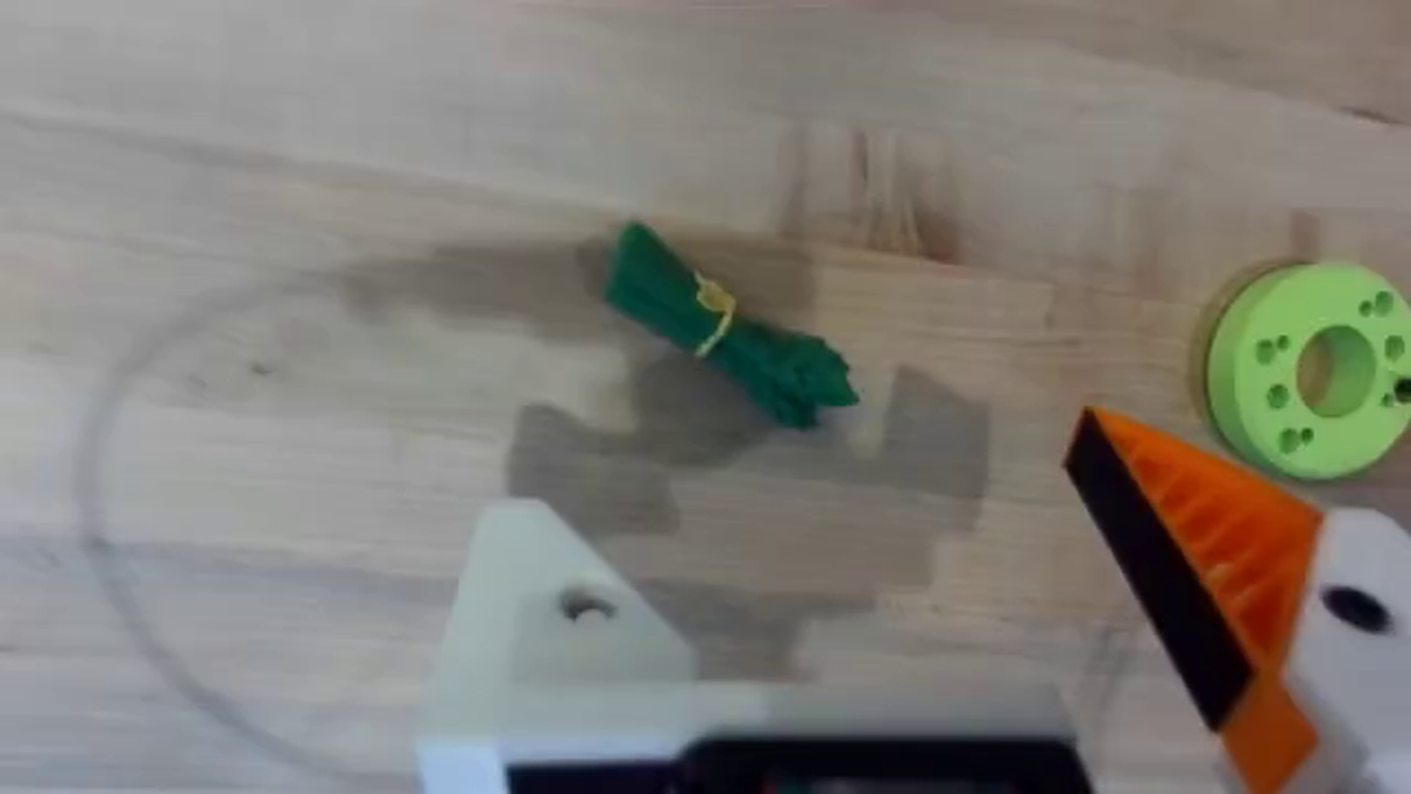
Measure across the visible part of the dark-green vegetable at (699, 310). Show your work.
Actual size ≈ 9.6 cm
Edge pixels: (614, 250), (837, 407)
Size in the image = √((837 − 614)² + (407 − 250)²) = 273 px
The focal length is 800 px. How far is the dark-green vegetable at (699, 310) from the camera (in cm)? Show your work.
Distance from the camera = focal length × actual size ÷ size in the image = 800 × 9.6 ÷ 273 = 28.1 cm
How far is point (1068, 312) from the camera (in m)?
0.326
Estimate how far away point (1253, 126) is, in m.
0.334
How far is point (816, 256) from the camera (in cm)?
30.8
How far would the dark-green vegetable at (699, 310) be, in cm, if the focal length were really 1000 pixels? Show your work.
Distance from the camera = focal length × actual size ÷ size in the image = 1000 × 9.6 ÷ 273 = 35.2 cm
